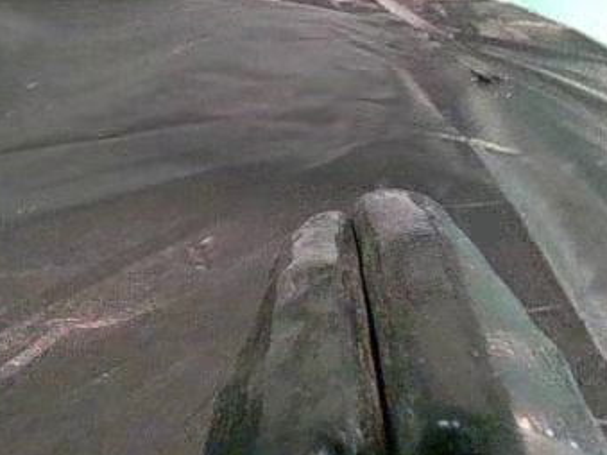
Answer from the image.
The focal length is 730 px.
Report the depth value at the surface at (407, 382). 2.5 in
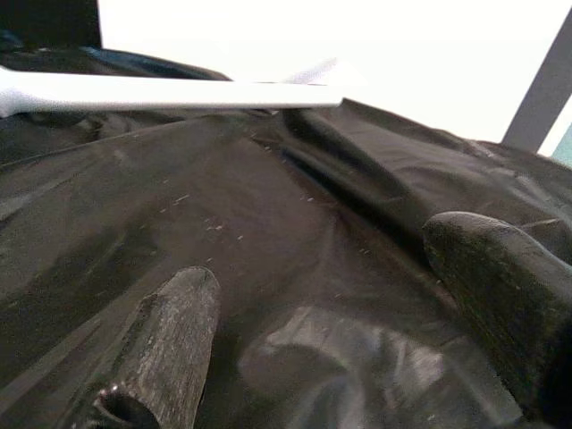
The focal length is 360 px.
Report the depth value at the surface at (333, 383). 4.3 in
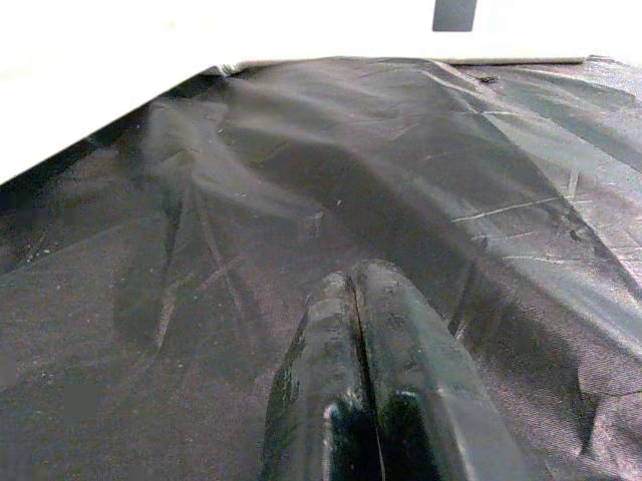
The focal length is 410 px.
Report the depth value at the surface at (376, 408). 2.4 in
